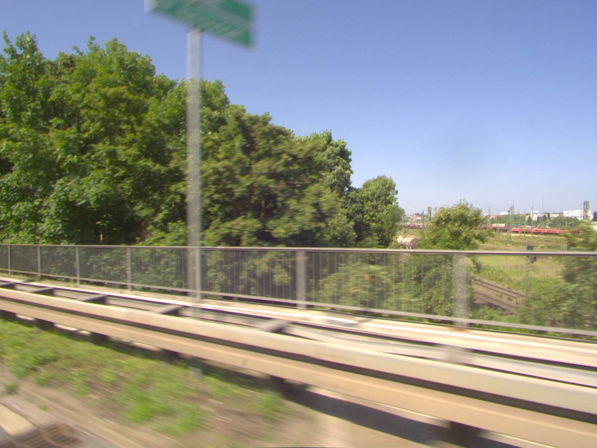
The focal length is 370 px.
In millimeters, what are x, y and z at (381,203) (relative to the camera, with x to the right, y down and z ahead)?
(14112, -3306, 62420)

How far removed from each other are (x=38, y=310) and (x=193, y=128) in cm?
319

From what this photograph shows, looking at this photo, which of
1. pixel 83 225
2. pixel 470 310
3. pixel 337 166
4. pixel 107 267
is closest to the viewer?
pixel 107 267

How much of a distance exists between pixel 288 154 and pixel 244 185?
2.40 meters

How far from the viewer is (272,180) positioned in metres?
13.0

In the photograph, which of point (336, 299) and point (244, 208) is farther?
point (244, 208)

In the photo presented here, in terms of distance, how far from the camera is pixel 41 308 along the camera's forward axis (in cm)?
451

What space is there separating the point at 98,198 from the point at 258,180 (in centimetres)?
478

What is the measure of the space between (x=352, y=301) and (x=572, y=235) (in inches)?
460

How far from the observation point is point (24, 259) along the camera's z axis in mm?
11819

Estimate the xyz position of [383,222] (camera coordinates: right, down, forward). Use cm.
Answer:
(1433, -19, 6150)

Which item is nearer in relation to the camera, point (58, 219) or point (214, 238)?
point (214, 238)

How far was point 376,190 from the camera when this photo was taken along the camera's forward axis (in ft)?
209

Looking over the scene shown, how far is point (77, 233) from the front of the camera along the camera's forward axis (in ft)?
41.0

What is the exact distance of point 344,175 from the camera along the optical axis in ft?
146

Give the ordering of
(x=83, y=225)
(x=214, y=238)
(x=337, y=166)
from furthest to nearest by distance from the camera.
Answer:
(x=337, y=166)
(x=83, y=225)
(x=214, y=238)

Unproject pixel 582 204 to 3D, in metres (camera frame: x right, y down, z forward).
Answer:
(38.58, -2.59, 49.86)

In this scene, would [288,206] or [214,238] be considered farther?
[288,206]

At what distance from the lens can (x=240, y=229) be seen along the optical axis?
10.3 meters

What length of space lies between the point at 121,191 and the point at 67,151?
8.49 feet

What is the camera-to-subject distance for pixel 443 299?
92.8 ft

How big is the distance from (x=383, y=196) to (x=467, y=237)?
109 feet

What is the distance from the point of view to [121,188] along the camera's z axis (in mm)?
14833
